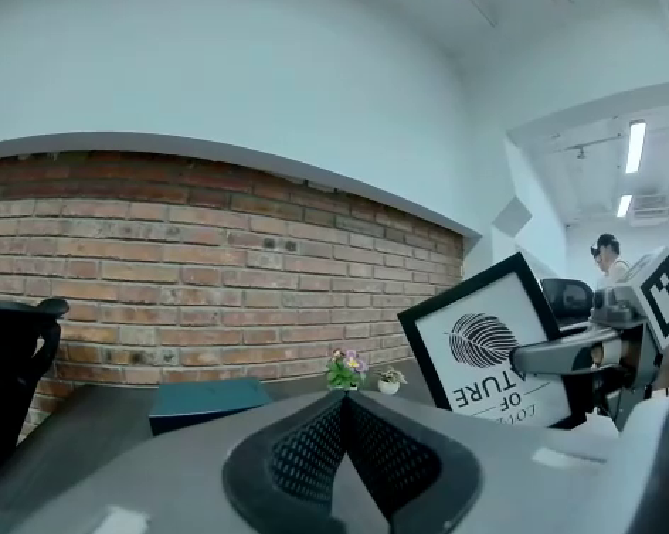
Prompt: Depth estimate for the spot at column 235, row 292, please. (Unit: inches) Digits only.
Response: 23.6

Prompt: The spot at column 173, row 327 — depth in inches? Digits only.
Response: 19.8

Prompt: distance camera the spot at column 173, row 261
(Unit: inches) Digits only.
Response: 20.7

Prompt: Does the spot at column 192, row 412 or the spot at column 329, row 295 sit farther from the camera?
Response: spot at column 329, row 295

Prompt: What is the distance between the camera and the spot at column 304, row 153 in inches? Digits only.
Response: 23.5

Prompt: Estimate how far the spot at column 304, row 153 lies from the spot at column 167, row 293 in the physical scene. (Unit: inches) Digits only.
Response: 21.7

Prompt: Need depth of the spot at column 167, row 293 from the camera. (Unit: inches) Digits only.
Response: 20.0

